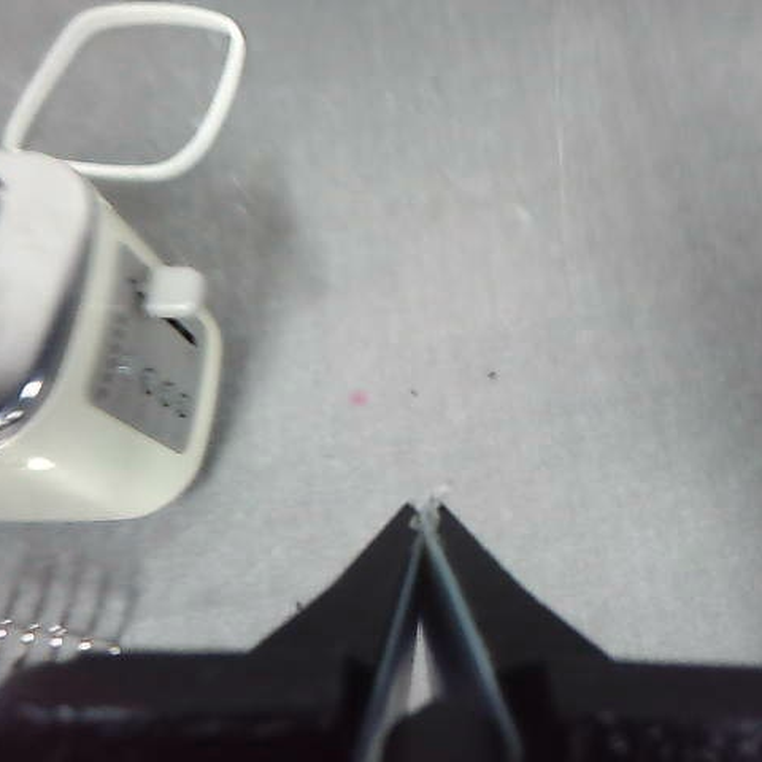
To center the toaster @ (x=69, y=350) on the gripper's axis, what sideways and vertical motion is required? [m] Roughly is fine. Left 0.16 m and down 0.03 m.
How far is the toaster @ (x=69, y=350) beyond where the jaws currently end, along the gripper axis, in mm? Roughly 178 mm.
